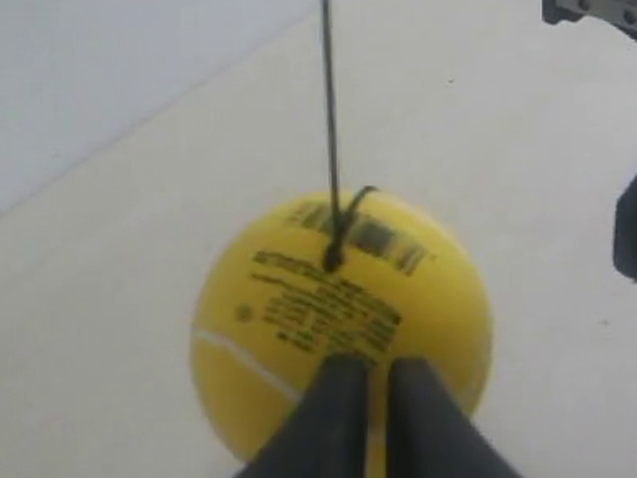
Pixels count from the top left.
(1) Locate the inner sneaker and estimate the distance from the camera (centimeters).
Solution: I can't tell, because I don't see any inner sneaker.
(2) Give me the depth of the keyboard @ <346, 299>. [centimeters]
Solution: I don't see a keyboard.
(3) I want to know how far the ball @ <407, 306> is from the camera. [centimeters]
Solution: 14.3 cm.
